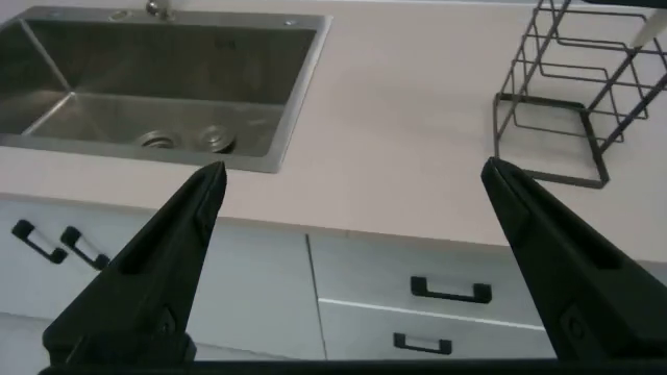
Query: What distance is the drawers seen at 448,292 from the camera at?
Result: It's roughly 43.2 centimetres from the lens.
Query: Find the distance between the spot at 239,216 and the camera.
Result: Roughly 35.0 centimetres from the viewpoint.
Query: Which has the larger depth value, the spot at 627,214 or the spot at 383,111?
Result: The more distant is the spot at 383,111.
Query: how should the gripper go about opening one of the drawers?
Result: grip the handle and pull straight out
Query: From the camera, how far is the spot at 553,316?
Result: Estimated at 8.9 centimetres.
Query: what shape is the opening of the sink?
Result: the sink opening is rectangular.
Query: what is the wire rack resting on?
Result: the wire rack is resting on the countertop.
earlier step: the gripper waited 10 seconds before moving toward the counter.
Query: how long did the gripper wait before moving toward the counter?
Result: 10 seconds
